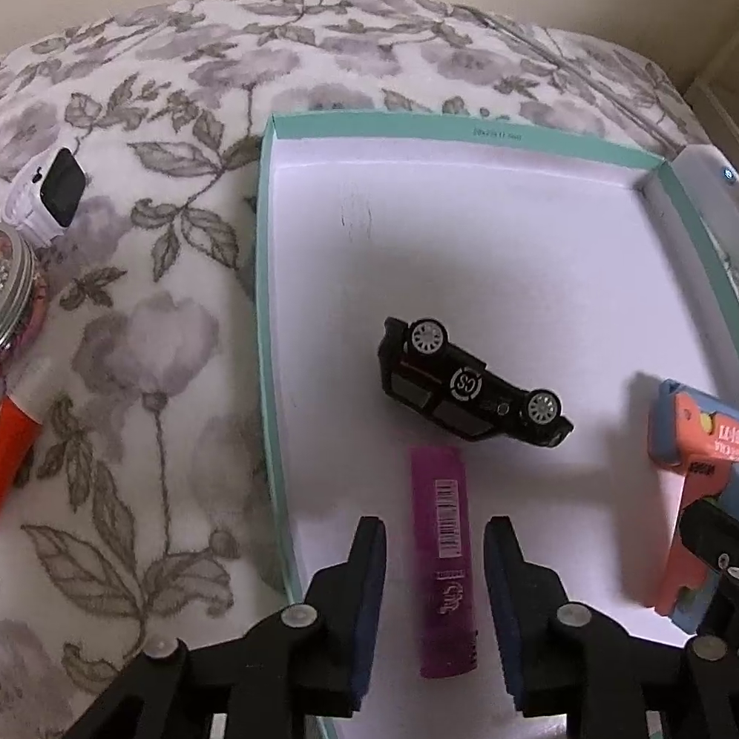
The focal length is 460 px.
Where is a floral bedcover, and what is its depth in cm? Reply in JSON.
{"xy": [137, 525], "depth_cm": 13.5}
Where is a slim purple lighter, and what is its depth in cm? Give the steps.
Pixel: (438, 472)
Edge pixels: (416, 563), (470, 560)
Span in the image = √((470 − 416)² + (563 − 560)²) = 54 px
Physical span ≈ 1.8 cm
Distance = focal length × physical span ÷ span in the image = 460 × 1.8 ÷ 54 = 15.3 cm
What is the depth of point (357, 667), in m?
0.069
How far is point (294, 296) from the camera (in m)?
0.171
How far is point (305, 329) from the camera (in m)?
0.168
